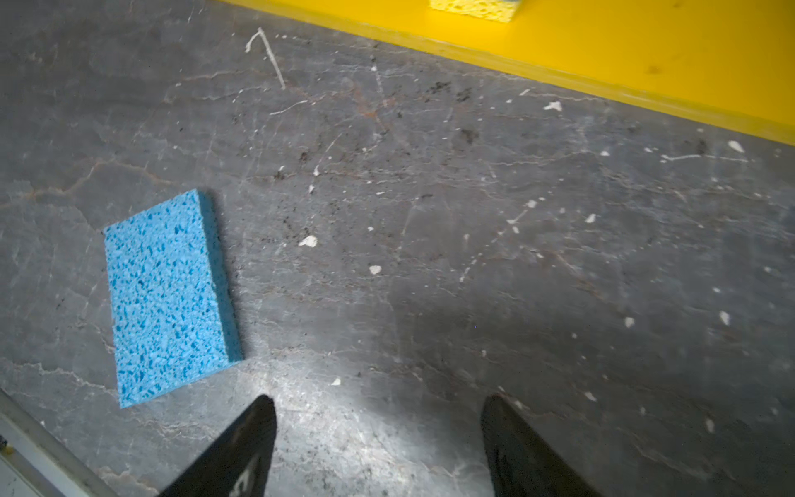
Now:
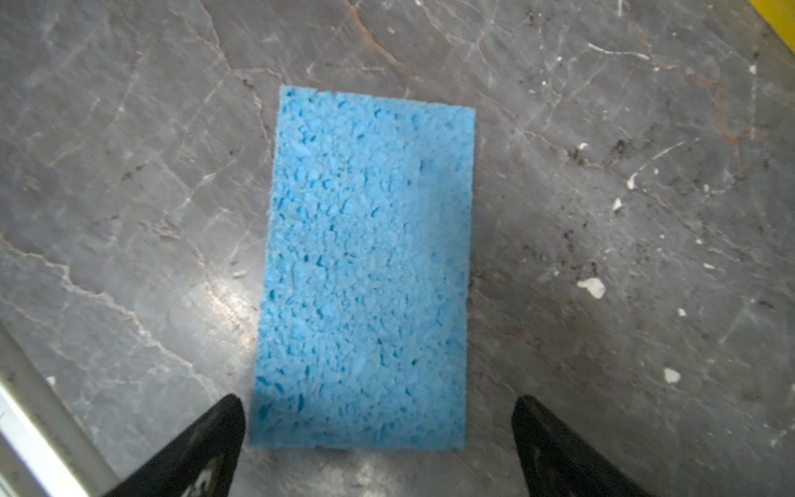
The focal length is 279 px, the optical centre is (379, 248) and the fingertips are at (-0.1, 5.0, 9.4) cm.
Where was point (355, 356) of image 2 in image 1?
[162, 339]
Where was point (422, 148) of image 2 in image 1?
[173, 221]
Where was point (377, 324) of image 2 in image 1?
[170, 318]
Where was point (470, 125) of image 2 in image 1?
[196, 197]
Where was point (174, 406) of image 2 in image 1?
[99, 411]
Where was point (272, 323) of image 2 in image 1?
[120, 341]
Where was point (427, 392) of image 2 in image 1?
[202, 341]
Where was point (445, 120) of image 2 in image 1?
[182, 202]
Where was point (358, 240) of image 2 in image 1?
[153, 281]
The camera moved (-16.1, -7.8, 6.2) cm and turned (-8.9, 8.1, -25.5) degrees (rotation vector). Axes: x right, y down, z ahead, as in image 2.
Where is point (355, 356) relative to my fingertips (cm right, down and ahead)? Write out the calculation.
In image 1: (162, 339)
Lens distortion: small
With the camera's turn undone = (162, 339) rotated by (8.9, -8.1, 25.5) degrees = (83, 181)
Disparity in x = 83 - 355 = -272 px
Pixels from centre = 83 - 379 = -296 px
Depth = (focal length * move right - pixels from centre * move ahead) / disparity = (279 * (-16.1) - (-296) * 6.2) / (-272) = (-4491.9 - (-1835.2)) / (-272) = -2656.7 / (-272) = 9.8 cm
Right of the camera ≈ -0.9 cm
Down from the camera ≈ 3.5 cm
From the fingertips = (right, down, depth) - fingertips = (-0.9, 3.5, 9.8) - (-0.1, 5.0, 9.4) = (-0.8, -1.5, 0.4) cm
Between the fingers? maybe
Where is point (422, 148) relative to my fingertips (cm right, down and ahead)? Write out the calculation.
In image 1: (173, 221)
Lens distortion: small
With the camera's turn undone = (173, 221) rotated by (8.9, -8.1, 25.5) degrees = (141, 58)
Disparity in x = 141 - 422 = -281 px
Pixels from centre = 141 - 379 = -238 px
Depth = (focal length * move right - pixels from centre * move ahead) / disparity = (279 * (-16.1) - (-238) * 6.2) / (-281) = (-4491.9 - (-1475.6)) / (-281) = -3016.3 / (-281) = 10.7 cm
Right of the camera ≈ 1.6 cm
Down from the camera ≈ -3.6 cm
From the fingertips = (right, down, depth) - fingertips = (1.6, -3.6, 10.7) - (-0.1, 5.0, 9.4) = (1.7, -8.6, 1.3) cm
Between the fingers? no
